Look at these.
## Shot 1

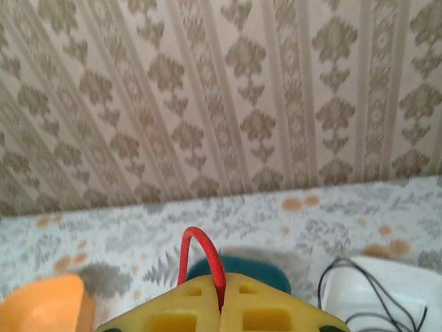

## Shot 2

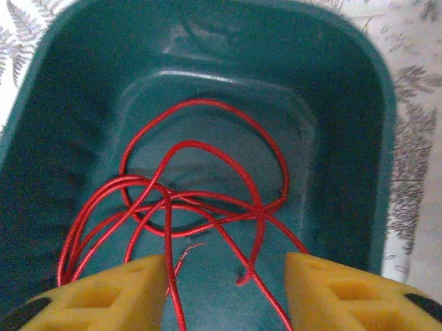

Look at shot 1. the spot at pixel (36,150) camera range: 27 inches.
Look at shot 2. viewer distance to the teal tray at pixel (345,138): 6 inches.
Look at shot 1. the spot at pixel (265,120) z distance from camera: 24 inches.
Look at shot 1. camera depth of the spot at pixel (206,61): 21 inches.
